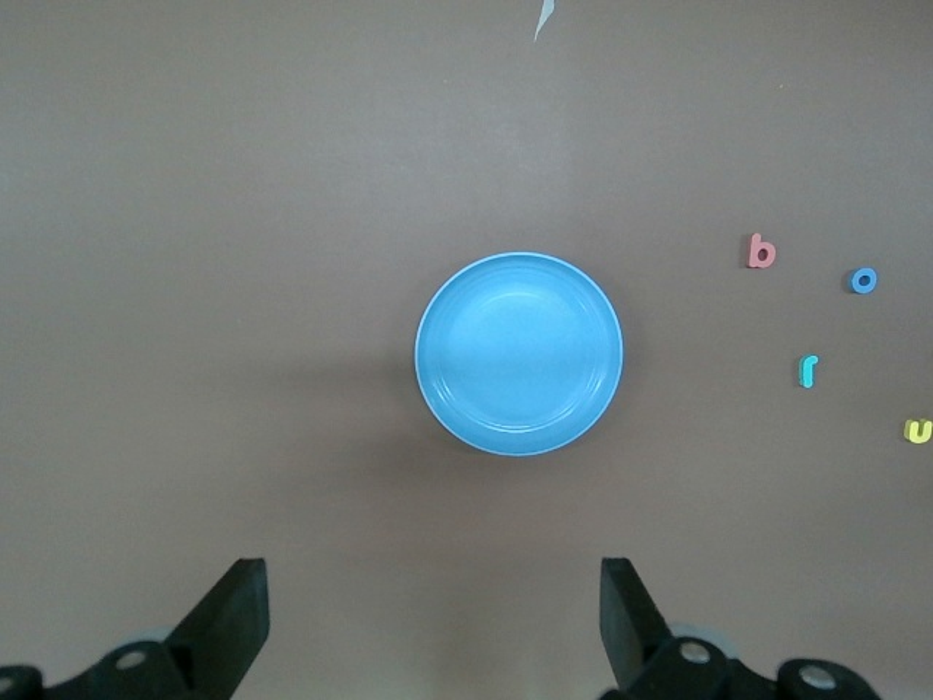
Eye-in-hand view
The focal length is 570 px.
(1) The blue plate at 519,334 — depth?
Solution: 54.9 cm.
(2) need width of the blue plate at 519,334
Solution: 19.5 cm.
